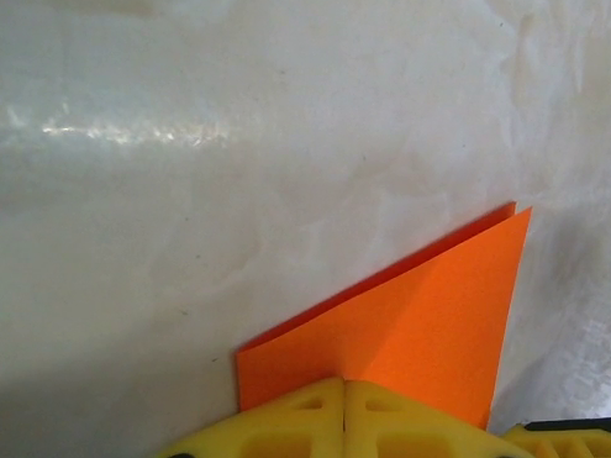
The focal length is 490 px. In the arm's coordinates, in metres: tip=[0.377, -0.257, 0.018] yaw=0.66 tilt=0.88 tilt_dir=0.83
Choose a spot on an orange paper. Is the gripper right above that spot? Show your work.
Orange paper: pixel (417, 328)
Spot straight below the gripper: (332, 398)
Offset right in the picture ≈ 0.029 m
Offset up in the picture ≈ 0.004 m
Picture right, in the arm's axes = (cos(yaw), sin(yaw)) = (cos(0.66), sin(0.66)) = (0.790, 0.613)
Picture up, in the arm's axes = (-sin(yaw), cos(yaw)) = (-0.613, 0.790)
Move = offset right × picture right + offset up × picture up = 0.029 × (0.790, 0.613) + 0.004 × (-0.613, 0.790) = (0.020, 0.021) m
Goal = tip + move = (0.377, -0.257) + (0.020, 0.021) = (0.397, -0.236) m
Distance to move = √(0.020² + 0.021²) = 0.029 m
Lined up (within 0.02 m)? 0.029 ≥ 0.02, so no
